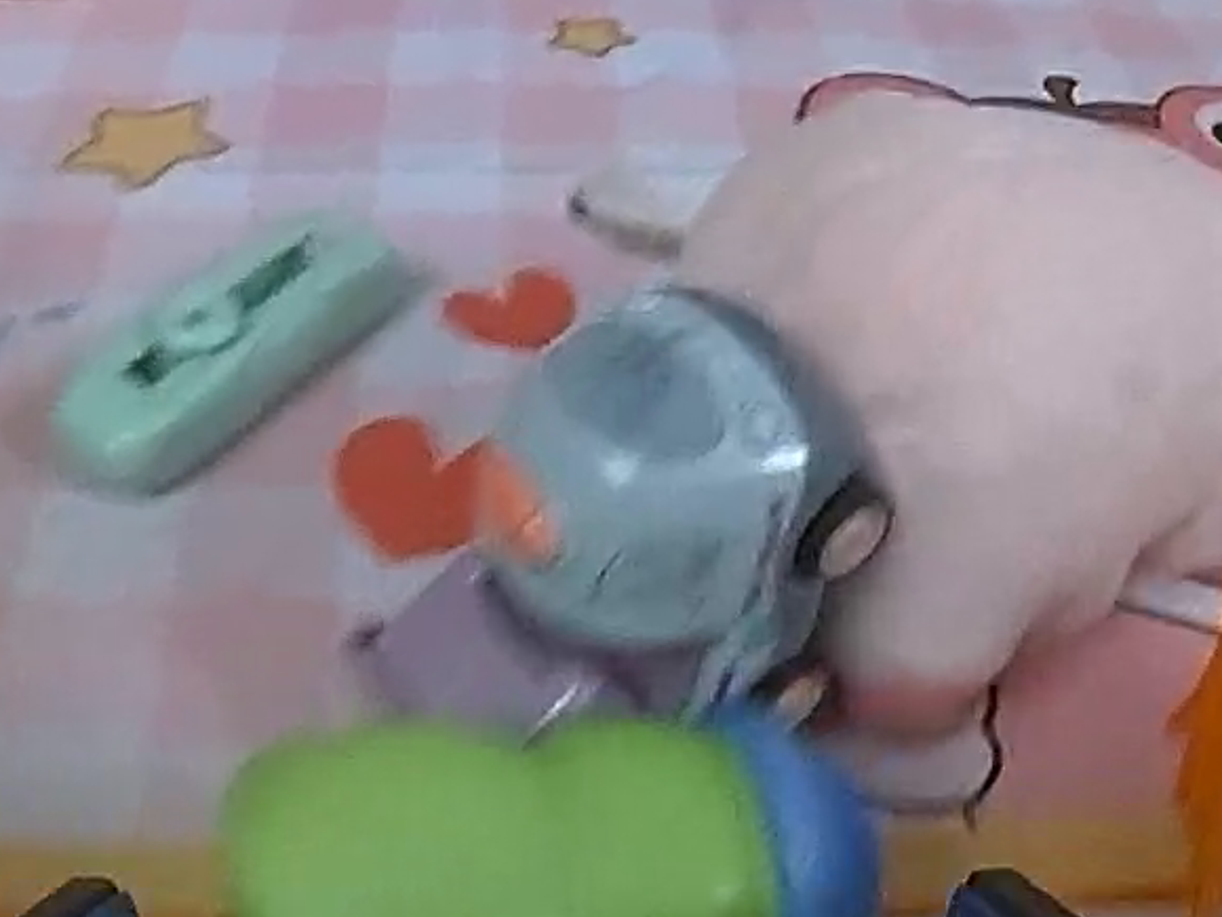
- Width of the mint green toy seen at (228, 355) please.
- 2.9 centimetres
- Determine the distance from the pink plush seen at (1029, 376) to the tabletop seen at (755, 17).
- 22.1 centimetres
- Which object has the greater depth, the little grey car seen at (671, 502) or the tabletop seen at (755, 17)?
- the tabletop
